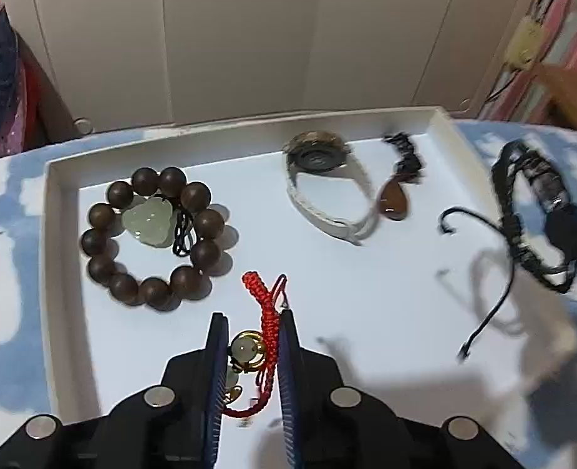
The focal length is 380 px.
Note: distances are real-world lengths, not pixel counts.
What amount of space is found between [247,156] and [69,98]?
88.9 cm

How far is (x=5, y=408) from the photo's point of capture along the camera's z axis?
0.539 ft

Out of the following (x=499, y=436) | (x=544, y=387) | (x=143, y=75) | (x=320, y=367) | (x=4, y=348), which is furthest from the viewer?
(x=143, y=75)

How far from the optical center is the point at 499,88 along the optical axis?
3.309 ft

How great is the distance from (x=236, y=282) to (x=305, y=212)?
0.068 meters

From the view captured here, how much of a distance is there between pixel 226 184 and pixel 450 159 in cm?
19.9

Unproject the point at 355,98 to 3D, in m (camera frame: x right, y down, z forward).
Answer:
(0.222, -0.437, 1.186)

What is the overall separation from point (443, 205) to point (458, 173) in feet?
0.133

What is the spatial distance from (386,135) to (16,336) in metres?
0.327

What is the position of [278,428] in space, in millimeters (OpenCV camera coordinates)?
(-4, 107, 194)

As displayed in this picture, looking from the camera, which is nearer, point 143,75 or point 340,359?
point 340,359

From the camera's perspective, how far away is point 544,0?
29.12 inches

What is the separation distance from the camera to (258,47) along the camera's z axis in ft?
3.119

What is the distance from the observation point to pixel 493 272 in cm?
27.6

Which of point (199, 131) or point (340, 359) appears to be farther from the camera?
point (199, 131)

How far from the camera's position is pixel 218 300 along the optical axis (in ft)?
0.748

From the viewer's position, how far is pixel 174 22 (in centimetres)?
81.7

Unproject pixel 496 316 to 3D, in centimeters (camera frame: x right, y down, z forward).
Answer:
(15.7, 6.1, 25.5)

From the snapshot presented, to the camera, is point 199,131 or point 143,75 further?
point 143,75

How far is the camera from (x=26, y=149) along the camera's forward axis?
0.705 metres

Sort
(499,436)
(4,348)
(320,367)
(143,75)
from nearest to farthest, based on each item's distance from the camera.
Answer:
(320,367) → (4,348) → (499,436) → (143,75)

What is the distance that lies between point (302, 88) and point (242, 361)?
110.0 centimetres

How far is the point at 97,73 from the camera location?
865 mm
